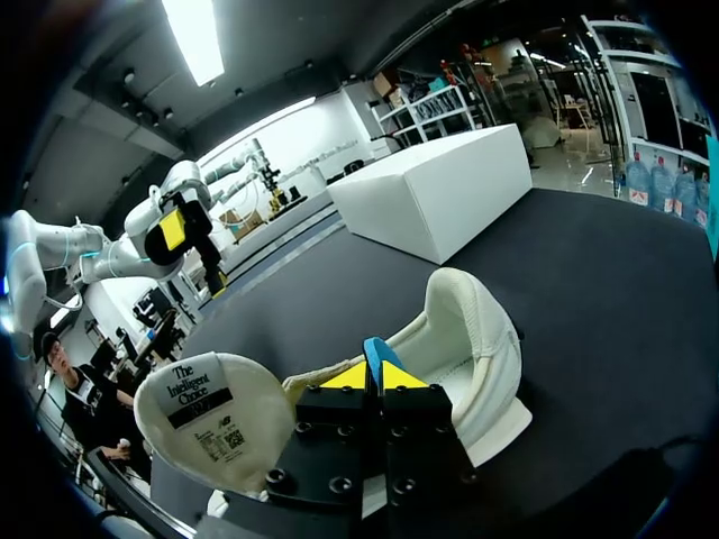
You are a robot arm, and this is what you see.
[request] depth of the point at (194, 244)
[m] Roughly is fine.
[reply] 0.26 m
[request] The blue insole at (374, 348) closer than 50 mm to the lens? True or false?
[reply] false
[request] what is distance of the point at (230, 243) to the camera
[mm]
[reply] 3766 mm
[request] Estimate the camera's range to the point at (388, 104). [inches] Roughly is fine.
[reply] 158 in
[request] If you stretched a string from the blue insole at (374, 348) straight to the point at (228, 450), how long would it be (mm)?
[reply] 100 mm
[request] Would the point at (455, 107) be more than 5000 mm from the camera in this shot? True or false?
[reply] false
